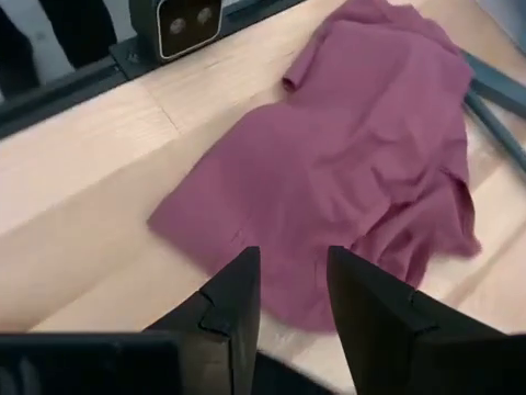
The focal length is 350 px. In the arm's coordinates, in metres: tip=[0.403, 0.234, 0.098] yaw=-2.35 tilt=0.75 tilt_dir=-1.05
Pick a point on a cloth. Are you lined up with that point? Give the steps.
Cloth: at (335, 170)
Where the gripper would land, going straight down: (235, 291)
Gap right in the image ≈ 0.052 m
Gap up in the image ≈ 0.067 m
Image right, in the arm's axes = (cos(yaw), sin(yaw)) = (cos(-2.35), sin(-2.35)) = (-0.703, -0.711)
Image up, in the arm's axes = (-sin(yaw), cos(yaw)) = (0.711, -0.703)
Move = gap right × image right + gap up × image up = 0.052 × (-0.703, -0.711) + 0.067 × (0.711, -0.703) = (0.011, -0.084) m
New position = tip + move = (0.403, 0.234) + (0.011, -0.084) = (0.414, 0.150) m
Length of the move = √(0.011² + (-0.084)²) = 0.085 m
Lined up (within 0.02 m)? 0.085 ≥ 0.02, so no
